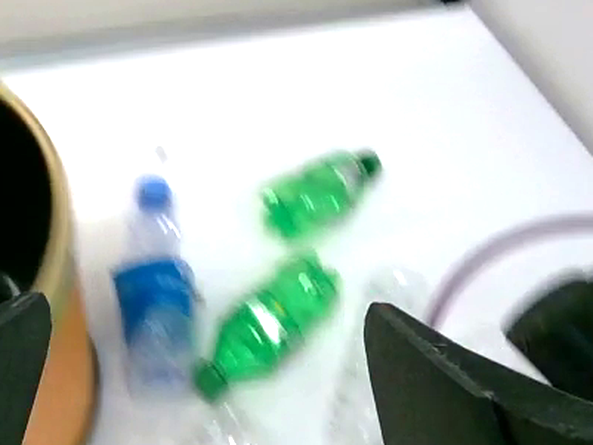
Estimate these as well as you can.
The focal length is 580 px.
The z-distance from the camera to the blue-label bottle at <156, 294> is 17.7 in.
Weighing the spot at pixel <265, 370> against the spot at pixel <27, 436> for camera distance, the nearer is the spot at pixel <27, 436>.
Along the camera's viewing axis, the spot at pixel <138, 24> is 27.6 in out.
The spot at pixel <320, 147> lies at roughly 26.7 in from the camera.
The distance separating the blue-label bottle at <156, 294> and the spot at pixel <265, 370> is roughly 4.4 in.
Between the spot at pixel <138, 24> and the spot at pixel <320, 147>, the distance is 10.7 in.
